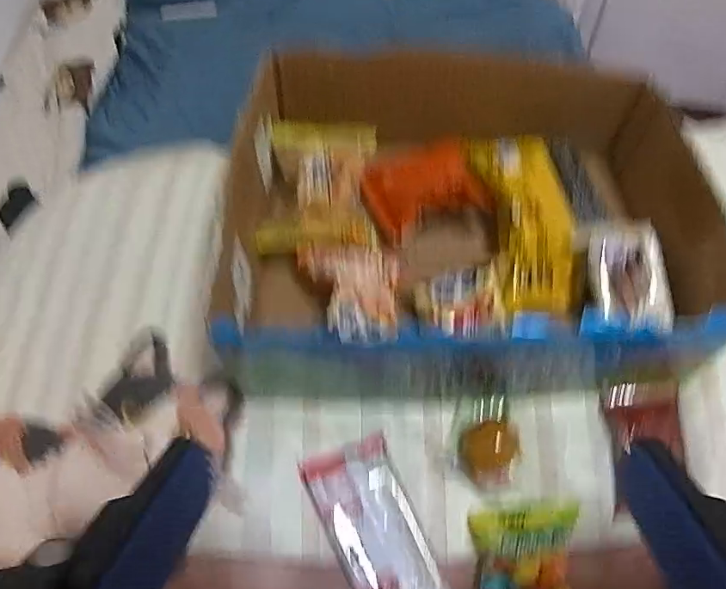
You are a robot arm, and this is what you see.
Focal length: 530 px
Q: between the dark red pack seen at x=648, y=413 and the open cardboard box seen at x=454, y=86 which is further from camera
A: open cardboard box
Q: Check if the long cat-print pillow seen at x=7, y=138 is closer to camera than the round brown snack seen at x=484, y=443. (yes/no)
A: no
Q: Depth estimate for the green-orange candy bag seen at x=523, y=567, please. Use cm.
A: 29.4
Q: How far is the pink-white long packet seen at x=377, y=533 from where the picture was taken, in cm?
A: 31.4
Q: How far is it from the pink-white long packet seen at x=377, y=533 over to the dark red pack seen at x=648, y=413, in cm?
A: 21.3
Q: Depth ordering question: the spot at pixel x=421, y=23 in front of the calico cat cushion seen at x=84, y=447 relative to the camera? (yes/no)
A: no
